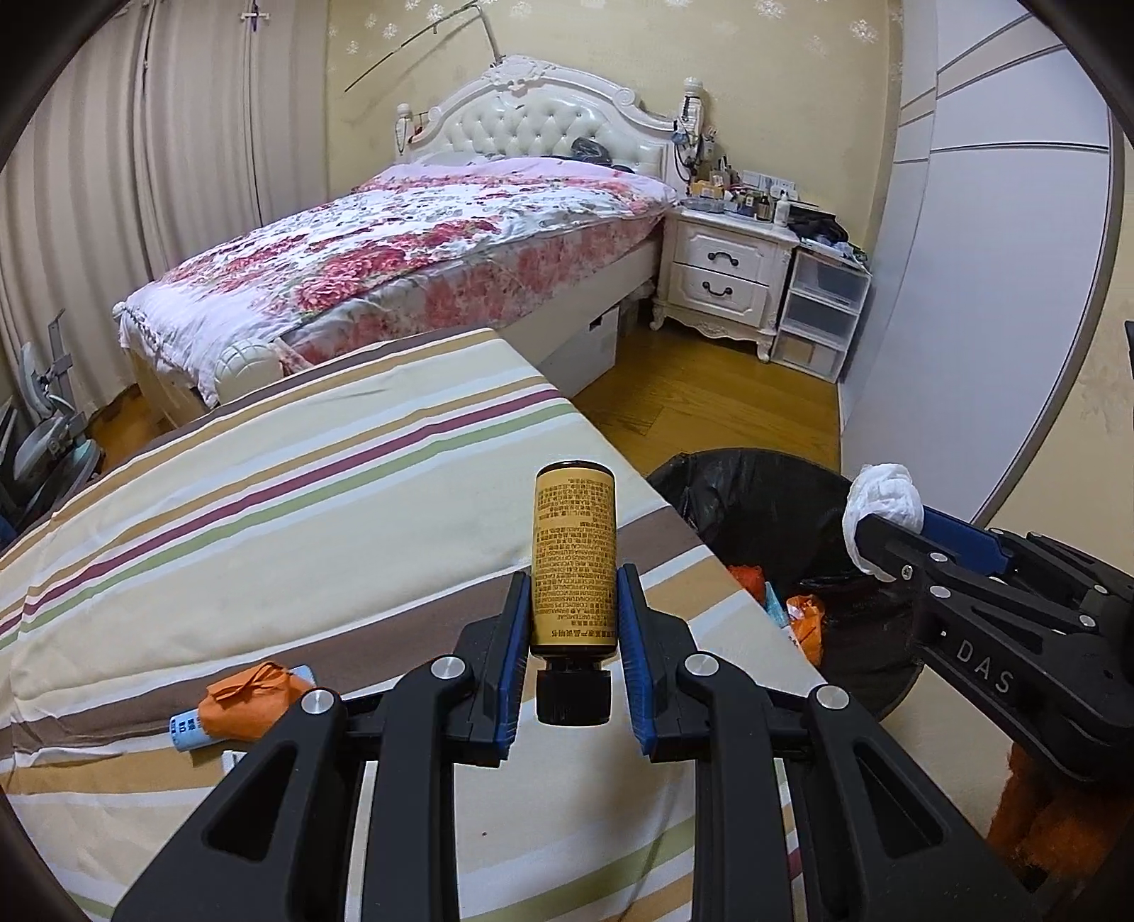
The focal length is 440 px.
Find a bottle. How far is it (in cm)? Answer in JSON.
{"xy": [573, 561], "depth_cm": 10.6}
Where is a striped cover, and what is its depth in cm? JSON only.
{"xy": [284, 511], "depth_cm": 22.4}
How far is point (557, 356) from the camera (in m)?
1.220
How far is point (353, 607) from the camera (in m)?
0.184
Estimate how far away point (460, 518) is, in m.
0.224
